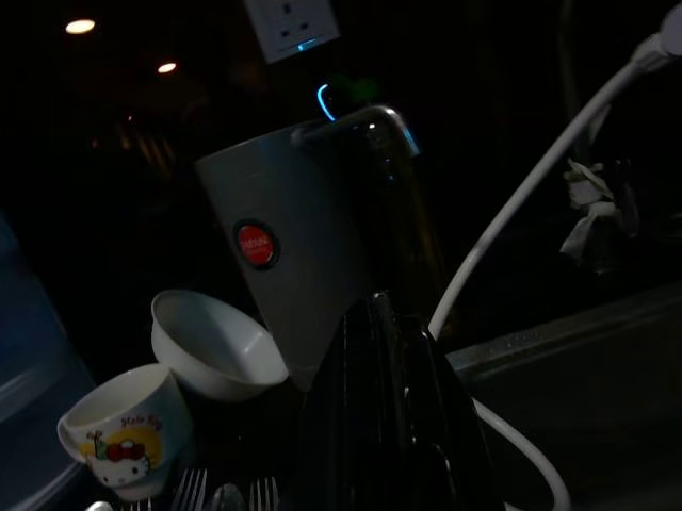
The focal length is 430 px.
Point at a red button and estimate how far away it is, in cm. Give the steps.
Pixel: (257, 245)
Edges: (246, 224), (266, 264)
Size in pixels = √((266 - 246)² + (264 - 224)²) = 45 px
True size ≈ 3.7 cm
Depth = focal length · true size / size in pixels = 430 · 3.7 / 45 = 35.4 cm
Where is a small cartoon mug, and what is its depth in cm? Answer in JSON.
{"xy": [129, 428], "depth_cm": 31.8}
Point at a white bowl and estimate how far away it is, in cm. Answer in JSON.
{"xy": [218, 351], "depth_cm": 46.9}
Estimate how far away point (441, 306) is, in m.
0.354
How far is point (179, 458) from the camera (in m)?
0.341
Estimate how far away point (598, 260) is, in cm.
44.4
